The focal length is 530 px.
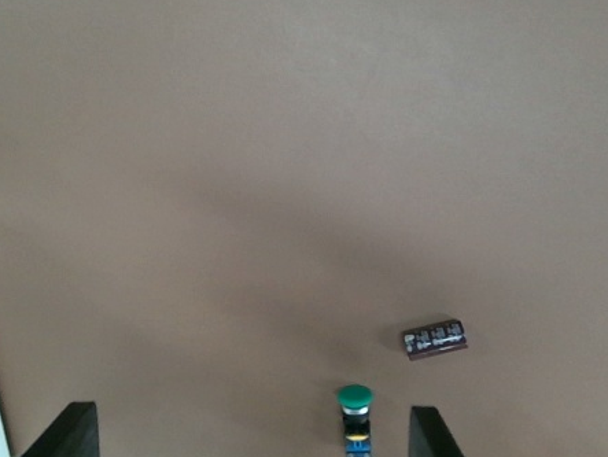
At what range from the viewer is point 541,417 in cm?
57.6

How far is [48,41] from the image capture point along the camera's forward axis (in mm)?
556

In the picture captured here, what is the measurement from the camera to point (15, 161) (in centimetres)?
58.4

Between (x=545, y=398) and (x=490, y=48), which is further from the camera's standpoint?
(x=545, y=398)

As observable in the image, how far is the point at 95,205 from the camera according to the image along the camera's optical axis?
0.584 meters

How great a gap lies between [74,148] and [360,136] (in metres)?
0.310

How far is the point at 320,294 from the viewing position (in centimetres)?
57.6

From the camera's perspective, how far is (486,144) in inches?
20.90

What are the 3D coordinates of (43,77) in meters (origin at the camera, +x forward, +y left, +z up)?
(0.563, 0.282, 0.163)

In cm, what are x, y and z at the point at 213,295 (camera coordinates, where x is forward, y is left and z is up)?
(58.9, 10.1, -7.5)

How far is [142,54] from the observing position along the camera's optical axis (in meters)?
0.548

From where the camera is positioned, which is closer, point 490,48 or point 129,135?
point 490,48

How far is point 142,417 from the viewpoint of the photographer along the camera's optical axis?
62.6 cm

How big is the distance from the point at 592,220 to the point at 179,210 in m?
0.426

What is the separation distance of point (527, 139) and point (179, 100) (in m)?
0.356

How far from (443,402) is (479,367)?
2.21 inches

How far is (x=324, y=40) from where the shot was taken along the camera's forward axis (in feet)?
1.732

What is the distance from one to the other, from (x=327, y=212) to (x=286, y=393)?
21.3 centimetres

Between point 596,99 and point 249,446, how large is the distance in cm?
52.5

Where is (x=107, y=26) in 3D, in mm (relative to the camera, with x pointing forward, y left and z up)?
(547, 205, 211)

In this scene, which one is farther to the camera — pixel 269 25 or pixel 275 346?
pixel 275 346
